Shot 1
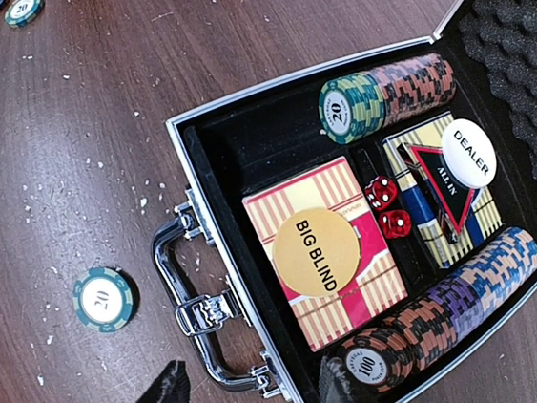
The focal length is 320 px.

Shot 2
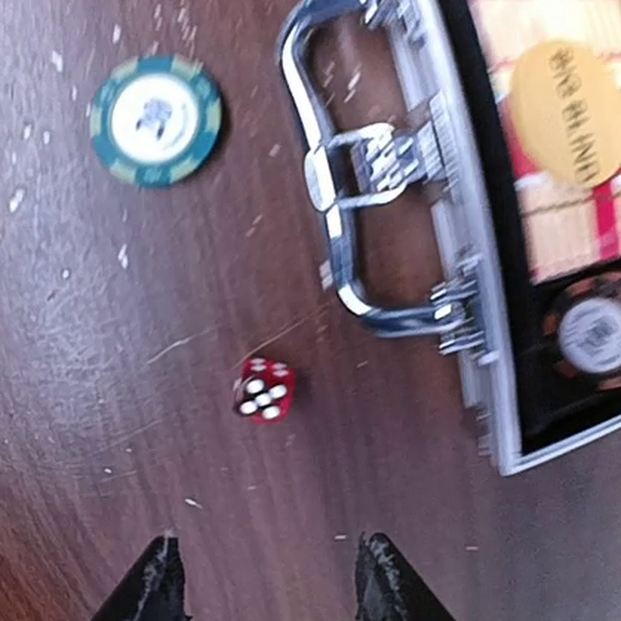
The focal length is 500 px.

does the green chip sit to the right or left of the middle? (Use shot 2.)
Left
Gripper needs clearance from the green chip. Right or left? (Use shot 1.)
Right
